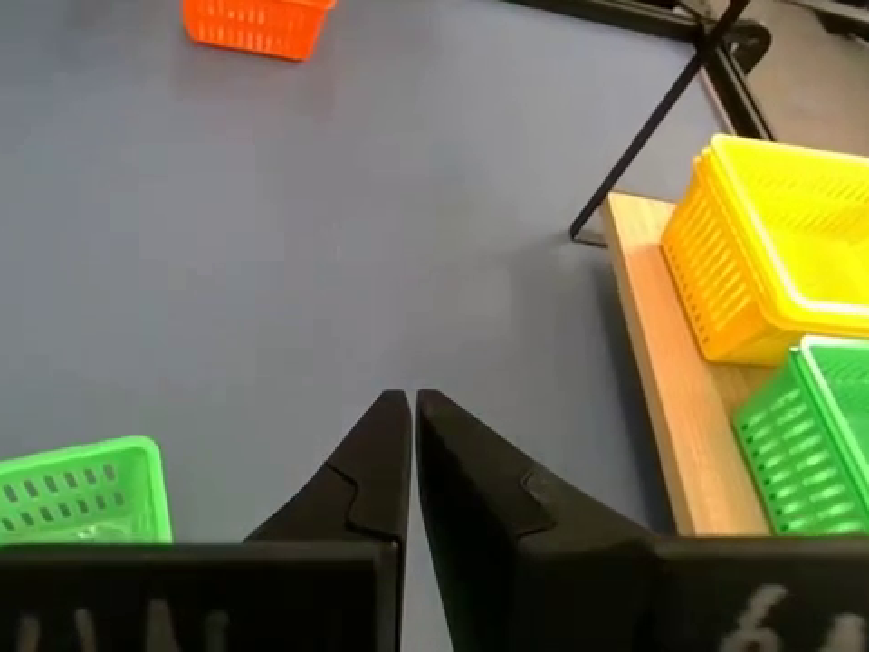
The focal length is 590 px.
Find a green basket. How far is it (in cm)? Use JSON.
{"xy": [844, 424], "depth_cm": 23.7}
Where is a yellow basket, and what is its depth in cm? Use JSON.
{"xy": [808, 236], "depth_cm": 37.5}
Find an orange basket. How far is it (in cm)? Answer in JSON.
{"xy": [272, 28], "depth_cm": 42.3}
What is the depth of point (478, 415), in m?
0.324
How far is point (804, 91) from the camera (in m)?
2.417
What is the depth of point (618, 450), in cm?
33.0
